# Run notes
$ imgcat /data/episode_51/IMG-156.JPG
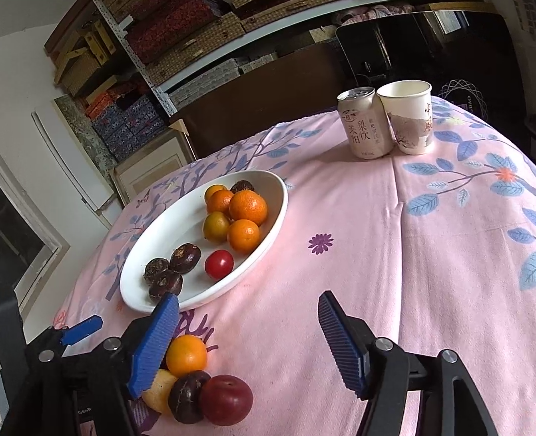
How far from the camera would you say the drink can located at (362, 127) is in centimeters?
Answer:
It's roughly 28.6 cm from the lens.
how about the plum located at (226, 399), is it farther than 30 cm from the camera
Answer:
nope
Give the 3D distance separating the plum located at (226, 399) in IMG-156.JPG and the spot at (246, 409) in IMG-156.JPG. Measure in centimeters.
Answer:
They're about 1.6 cm apart.
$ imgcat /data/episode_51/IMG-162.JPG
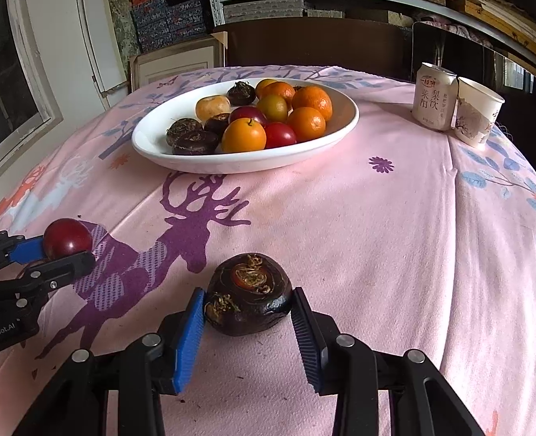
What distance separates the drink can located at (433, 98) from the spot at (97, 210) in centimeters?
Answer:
They're about 42.6 cm apart.
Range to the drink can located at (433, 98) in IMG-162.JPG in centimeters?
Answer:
Looks like 24.7 cm.
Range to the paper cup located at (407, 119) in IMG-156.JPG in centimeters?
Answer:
I'd estimate 24.2 cm.
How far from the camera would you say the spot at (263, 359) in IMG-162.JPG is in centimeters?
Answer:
Approximately 11.0 cm.
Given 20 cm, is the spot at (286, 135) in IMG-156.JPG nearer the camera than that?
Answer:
nope
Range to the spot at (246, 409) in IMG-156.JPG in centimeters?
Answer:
Depth: 12.7 cm.
